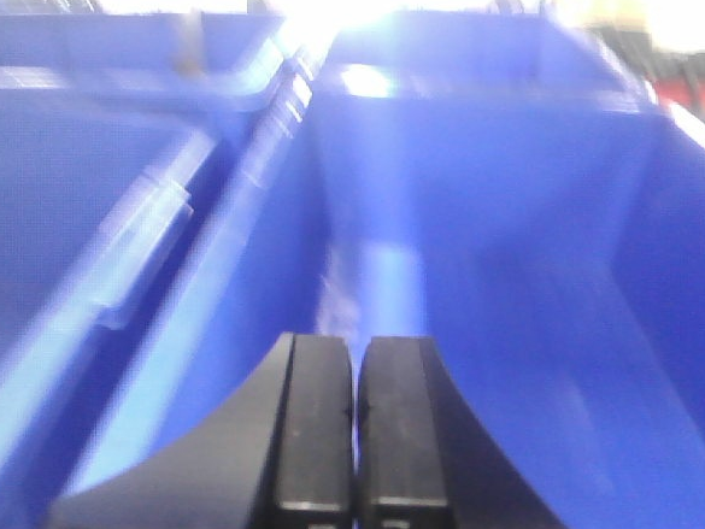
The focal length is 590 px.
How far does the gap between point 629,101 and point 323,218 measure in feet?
1.00

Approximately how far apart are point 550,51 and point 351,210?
0.47 m

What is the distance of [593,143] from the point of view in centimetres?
55.6

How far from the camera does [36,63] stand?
762mm

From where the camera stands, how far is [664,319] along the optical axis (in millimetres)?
510

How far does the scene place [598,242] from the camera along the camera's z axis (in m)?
0.61

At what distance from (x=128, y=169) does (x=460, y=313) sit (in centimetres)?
31.2

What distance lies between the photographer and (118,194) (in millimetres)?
482

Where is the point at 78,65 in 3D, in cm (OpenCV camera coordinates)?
(-35.7, -26.0, 76.6)

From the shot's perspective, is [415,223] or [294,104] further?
[415,223]

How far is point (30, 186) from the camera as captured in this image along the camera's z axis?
0.48m

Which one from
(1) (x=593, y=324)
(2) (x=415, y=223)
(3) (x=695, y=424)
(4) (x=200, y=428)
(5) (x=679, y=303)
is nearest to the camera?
(4) (x=200, y=428)

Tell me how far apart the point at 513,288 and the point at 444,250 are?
0.08m

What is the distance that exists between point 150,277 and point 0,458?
12.7cm

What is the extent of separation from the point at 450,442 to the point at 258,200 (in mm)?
291

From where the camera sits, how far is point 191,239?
15.39 inches

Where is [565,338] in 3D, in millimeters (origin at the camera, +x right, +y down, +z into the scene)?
(184, 63, 526)

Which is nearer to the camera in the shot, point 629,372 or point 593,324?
point 629,372

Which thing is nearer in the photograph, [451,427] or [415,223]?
[451,427]

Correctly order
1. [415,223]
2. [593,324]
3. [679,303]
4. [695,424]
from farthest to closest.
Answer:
[415,223] → [593,324] → [679,303] → [695,424]

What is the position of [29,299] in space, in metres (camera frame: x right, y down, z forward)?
(-0.284, 0.031, 0.525)

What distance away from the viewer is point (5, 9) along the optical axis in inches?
29.01

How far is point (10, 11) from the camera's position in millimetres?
737
